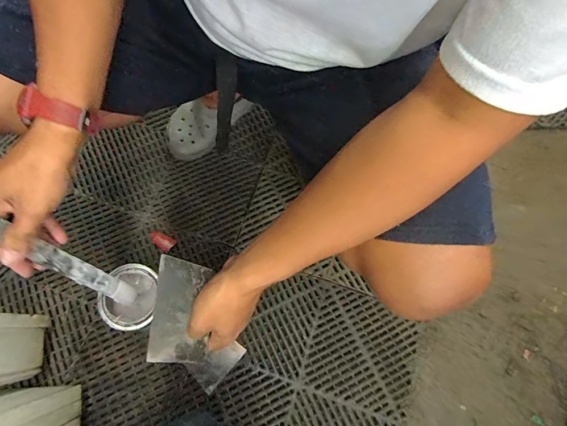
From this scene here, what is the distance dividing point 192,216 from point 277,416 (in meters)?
0.41

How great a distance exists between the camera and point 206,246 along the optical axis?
0.68 metres

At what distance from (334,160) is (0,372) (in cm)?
54.9

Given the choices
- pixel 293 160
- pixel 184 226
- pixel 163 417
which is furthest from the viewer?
pixel 293 160

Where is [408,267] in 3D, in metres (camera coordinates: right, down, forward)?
(0.116, 0.052, 0.333)

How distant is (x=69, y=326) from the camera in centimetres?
59.3

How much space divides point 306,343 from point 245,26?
542 millimetres

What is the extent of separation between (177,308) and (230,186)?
349 millimetres

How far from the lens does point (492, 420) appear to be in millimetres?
664

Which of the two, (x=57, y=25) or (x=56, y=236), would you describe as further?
(x=56, y=236)

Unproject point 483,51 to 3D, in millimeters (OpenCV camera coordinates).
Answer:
(125, -102, 226)

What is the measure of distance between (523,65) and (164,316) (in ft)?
1.46

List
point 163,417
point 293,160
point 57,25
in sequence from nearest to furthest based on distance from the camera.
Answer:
point 57,25
point 163,417
point 293,160

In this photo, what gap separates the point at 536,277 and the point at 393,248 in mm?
618

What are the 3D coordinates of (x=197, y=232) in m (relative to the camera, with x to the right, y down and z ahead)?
(-0.183, 0.042, 0.690)

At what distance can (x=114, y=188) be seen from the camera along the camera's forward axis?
69.6cm

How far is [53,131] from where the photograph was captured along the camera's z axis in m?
0.30

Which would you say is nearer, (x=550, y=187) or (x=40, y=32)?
(x=40, y=32)

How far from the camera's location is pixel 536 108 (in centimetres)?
23.5

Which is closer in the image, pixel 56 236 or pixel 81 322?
pixel 56 236

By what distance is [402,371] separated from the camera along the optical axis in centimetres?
64.7

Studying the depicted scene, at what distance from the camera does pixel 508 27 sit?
0.21m

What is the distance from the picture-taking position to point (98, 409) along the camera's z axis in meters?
0.56
